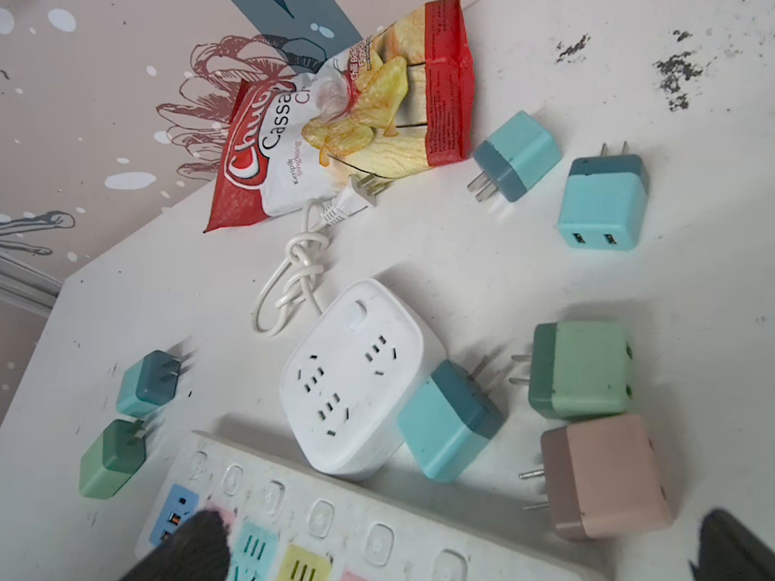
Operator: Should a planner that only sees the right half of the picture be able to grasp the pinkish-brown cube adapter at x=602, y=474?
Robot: yes
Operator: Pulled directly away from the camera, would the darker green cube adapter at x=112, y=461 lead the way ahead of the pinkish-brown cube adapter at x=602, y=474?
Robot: yes
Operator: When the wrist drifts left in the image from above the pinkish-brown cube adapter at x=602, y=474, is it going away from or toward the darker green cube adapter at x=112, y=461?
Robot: toward
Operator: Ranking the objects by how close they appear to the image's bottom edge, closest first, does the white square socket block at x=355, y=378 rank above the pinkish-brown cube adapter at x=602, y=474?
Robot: no
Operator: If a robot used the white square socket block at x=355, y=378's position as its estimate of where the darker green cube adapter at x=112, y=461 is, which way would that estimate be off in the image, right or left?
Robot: right
